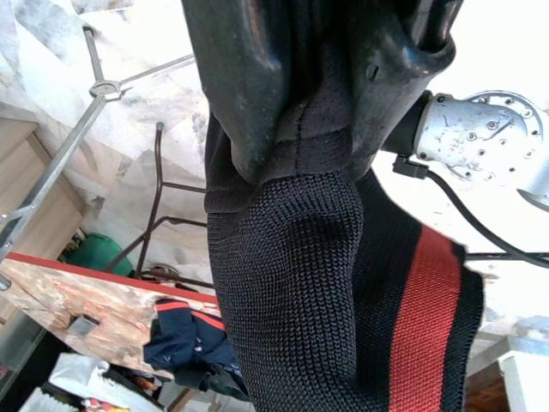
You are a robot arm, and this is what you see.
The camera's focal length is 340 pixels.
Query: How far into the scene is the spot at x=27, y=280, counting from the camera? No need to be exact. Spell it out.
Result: eighty-eight centimetres
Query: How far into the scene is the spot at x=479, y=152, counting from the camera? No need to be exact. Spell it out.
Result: twenty-four centimetres
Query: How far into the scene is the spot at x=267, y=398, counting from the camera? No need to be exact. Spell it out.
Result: seven centimetres
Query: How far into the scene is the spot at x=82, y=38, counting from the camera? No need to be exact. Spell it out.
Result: one hundred seven centimetres
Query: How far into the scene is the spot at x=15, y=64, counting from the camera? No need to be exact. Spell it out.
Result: one hundred twenty-one centimetres
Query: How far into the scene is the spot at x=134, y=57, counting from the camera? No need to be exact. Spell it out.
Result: one hundred eight centimetres
